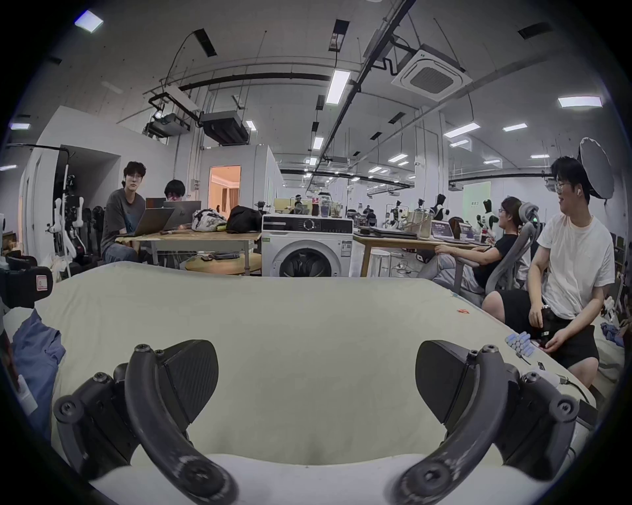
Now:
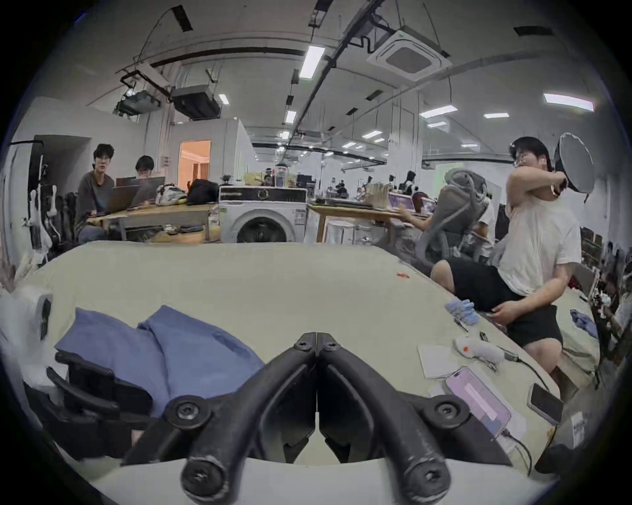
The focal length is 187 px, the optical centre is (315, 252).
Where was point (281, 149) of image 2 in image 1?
[308, 175]
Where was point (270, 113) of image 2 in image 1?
[297, 140]
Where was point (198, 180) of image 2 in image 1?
[236, 207]
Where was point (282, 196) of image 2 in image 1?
[328, 227]
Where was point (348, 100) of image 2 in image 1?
[372, 124]
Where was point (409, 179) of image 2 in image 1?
[439, 202]
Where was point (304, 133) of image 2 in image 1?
[331, 159]
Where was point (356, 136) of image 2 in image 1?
[382, 160]
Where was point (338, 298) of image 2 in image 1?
[415, 343]
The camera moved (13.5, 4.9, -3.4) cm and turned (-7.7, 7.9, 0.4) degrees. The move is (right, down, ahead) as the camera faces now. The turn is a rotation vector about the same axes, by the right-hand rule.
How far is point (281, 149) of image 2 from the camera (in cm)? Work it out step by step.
In image 1: (308, 175)
Lens distortion: too large to triangulate
Depth: about 724.0 cm
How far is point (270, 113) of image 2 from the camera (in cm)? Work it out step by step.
In image 1: (297, 140)
Lens distortion: too large to triangulate
Depth: about 626.3 cm
